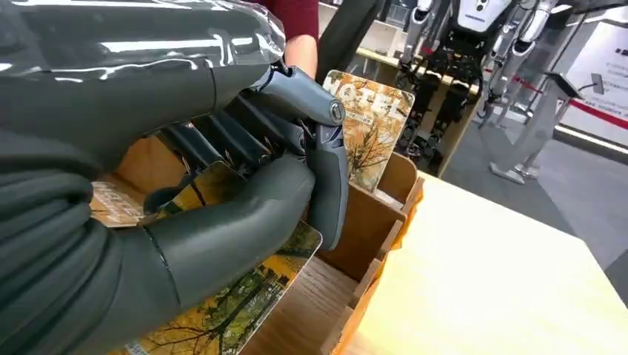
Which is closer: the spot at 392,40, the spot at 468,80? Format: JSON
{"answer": "spot at 468,80"}

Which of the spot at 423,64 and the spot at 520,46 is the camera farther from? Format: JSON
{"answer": "spot at 423,64"}

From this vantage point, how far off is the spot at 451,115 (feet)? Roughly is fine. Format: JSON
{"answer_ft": 6}

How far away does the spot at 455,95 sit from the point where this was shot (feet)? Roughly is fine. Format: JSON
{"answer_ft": 6}

